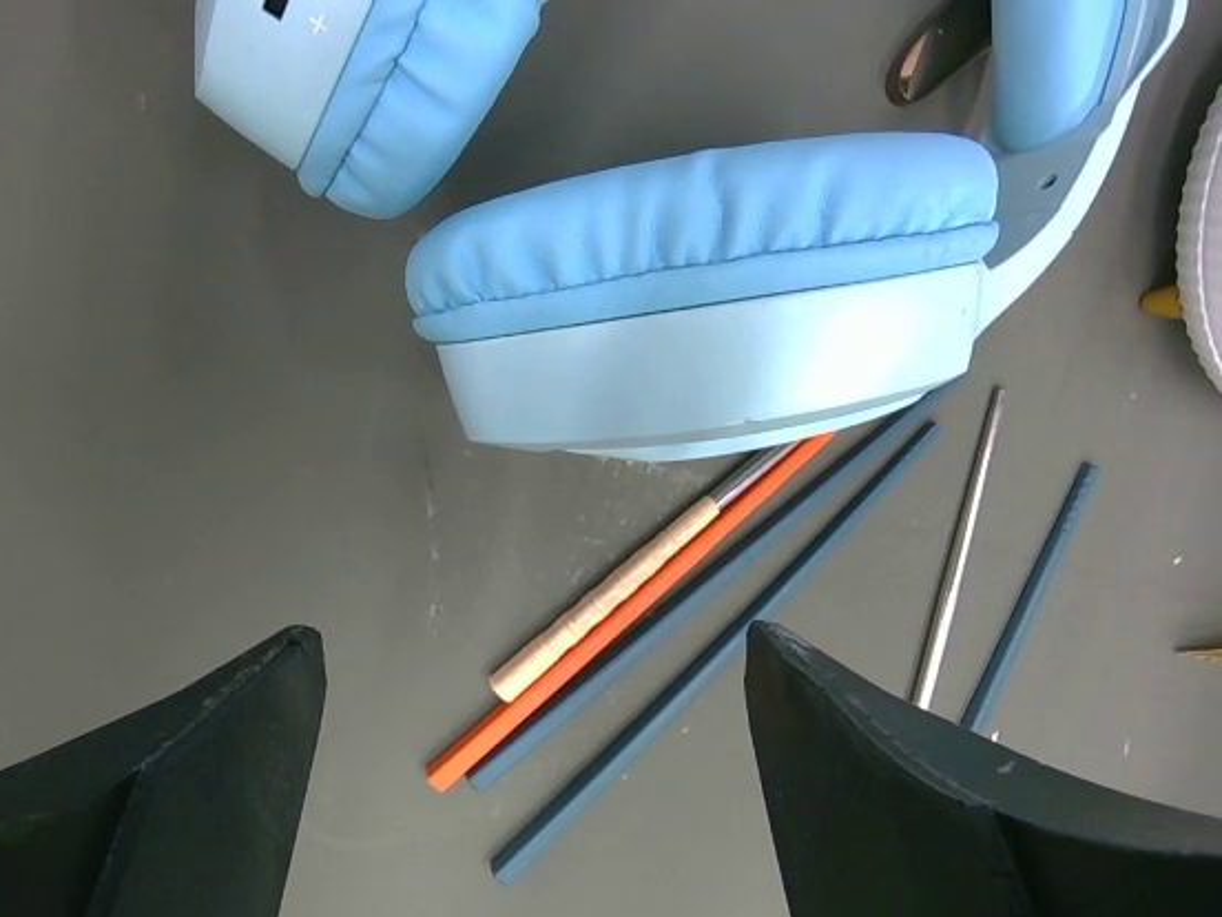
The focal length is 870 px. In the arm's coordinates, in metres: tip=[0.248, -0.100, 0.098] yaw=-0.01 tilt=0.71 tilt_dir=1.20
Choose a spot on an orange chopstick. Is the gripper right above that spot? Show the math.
Orange chopstick: pixel (481, 740)
Going straight down, the gripper lands at: (442, 539)
Offset right in the image ~ 0.009 m
Offset up in the image ~ -0.058 m
Image right, in the arm's axes = (cos(yaw), sin(yaw)) = (cos(-0.01), sin(-0.01)) = (1.000, -0.010)
Image up, in the arm's axes = (-sin(yaw), cos(yaw)) = (0.010, 1.000)
Move = offset right * image right + offset up * image up = 0.009 * (1.000, -0.010) + (-0.058) * (0.010, 1.000) = (0.008, -0.058) m
Goal = tip + move = (0.248, -0.100) + (0.008, -0.058) = (0.256, -0.158) m
Distance to move = sqrt(0.008**2 + (-0.058)**2) = 0.059 m
Lined up (within 0.02 m)? 0.059 >= 0.02, so no
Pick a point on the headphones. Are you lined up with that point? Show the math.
Headphones: pixel (727, 300)
Going straight down, the gripper lands at: (442, 539)
Offset right in the image ~ 0.030 m
Offset up in the image ~ 0.057 m
Image right, in the arm's axes = (cos(yaw), sin(yaw)) = (cos(-0.01), sin(-0.01)) = (1.000, -0.010)
Image up, in the arm's axes = (-sin(yaw), cos(yaw)) = (0.010, 1.000)
Move = offset right * image right + offset up * image up = 0.030 * (1.000, -0.010) + 0.057 * (0.010, 1.000) = (0.031, 0.057) m
Goal = tip + move = (0.248, -0.100) + (0.031, 0.057) = (0.279, -0.043) m
Distance to move = sqrt(0.031**2 + 0.057**2) = 0.065 m
Lined up (within 0.02 m)? 0.065 >= 0.02, so no
